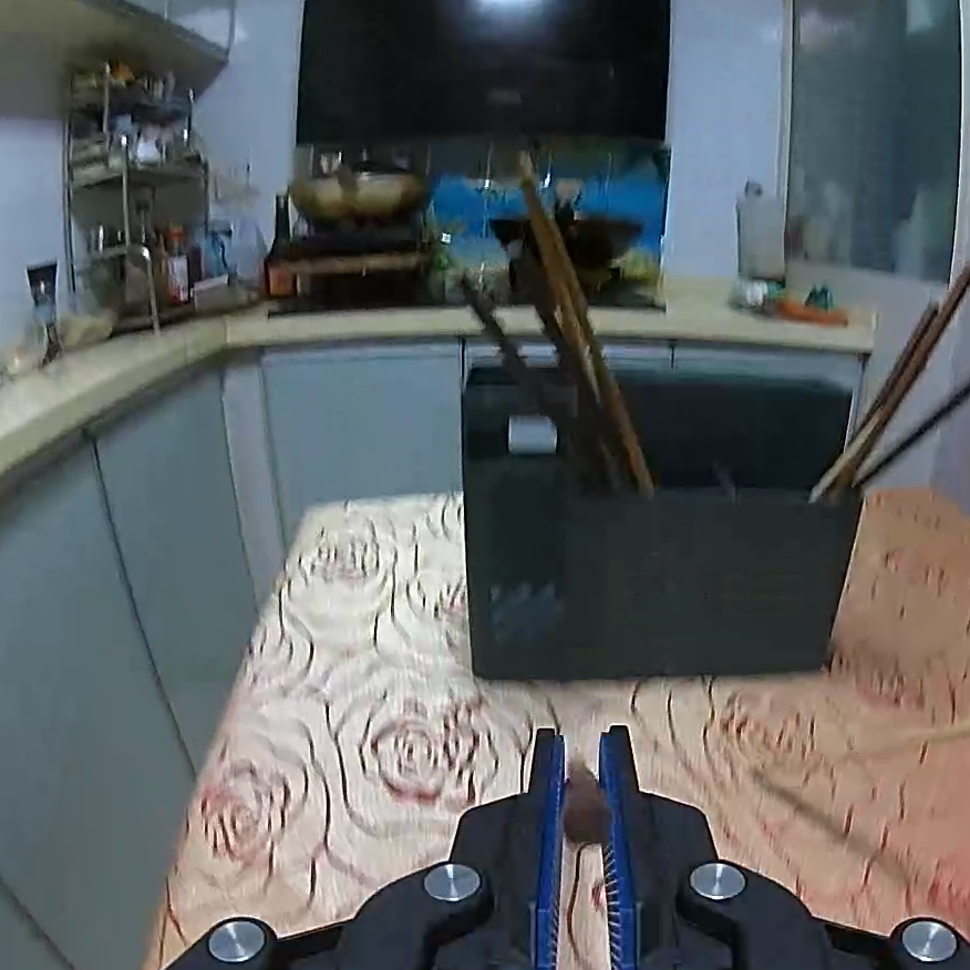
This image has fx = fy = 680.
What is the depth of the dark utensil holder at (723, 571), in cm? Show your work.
Physical size ≈ 16.5 cm
Edge pixels: (661, 374), (661, 676)
Size in the image = 676 - 374 = 302 px
Depth = focal length * physical size / size in the image = 680 * 16.5 / 302 = 37.2 cm
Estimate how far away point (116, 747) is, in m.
0.717
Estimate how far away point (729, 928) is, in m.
0.070
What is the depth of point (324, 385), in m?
1.113
